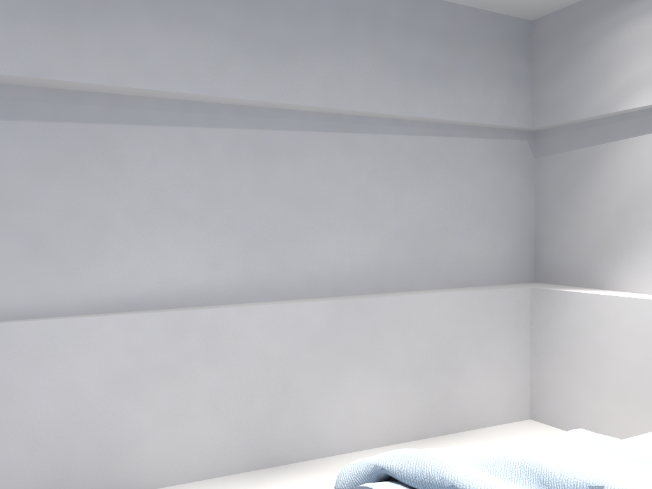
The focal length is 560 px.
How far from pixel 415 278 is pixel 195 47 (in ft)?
6.29

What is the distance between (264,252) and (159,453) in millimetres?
1181

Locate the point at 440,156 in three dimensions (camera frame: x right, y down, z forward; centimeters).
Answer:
(76, -58, 373)

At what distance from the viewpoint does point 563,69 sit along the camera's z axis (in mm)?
3734

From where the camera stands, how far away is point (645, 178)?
3.35 m

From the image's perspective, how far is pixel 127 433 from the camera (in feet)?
9.21

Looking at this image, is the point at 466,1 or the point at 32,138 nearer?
the point at 32,138

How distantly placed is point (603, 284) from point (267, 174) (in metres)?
2.25

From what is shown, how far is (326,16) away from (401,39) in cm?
52

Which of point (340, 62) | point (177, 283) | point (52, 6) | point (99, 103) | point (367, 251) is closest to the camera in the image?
point (52, 6)

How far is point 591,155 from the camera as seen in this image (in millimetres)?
3686

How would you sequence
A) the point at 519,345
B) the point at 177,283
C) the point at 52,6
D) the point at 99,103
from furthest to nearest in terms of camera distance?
the point at 519,345 → the point at 177,283 → the point at 99,103 → the point at 52,6

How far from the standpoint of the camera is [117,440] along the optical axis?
110 inches

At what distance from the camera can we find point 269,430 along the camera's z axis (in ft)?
10.2

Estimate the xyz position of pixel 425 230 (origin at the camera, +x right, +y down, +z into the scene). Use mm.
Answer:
(652, -90, 3692)

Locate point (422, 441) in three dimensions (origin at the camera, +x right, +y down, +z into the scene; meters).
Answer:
(0.59, 1.21, 3.46)

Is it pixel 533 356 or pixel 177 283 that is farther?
pixel 533 356

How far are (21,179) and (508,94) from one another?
3.03 metres

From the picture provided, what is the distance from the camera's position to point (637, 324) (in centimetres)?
322

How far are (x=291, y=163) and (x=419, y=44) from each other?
1.12 metres

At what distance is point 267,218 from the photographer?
320 centimetres

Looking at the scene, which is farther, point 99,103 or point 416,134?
point 416,134

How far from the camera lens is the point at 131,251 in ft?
9.45
